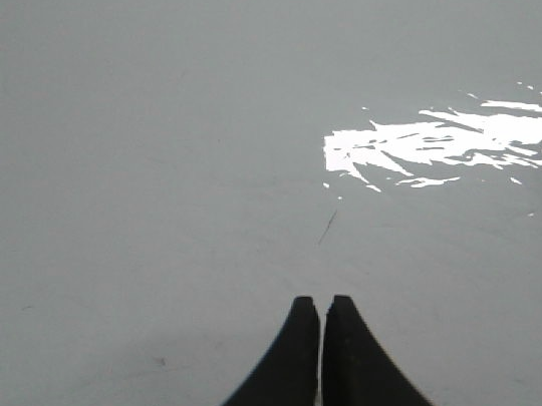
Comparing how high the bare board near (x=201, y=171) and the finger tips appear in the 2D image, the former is higher.
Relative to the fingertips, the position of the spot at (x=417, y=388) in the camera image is lower.
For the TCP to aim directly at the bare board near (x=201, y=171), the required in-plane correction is 5.2 centimeters left and 0.2 centimeters up.
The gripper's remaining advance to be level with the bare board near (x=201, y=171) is 11.6 centimeters.
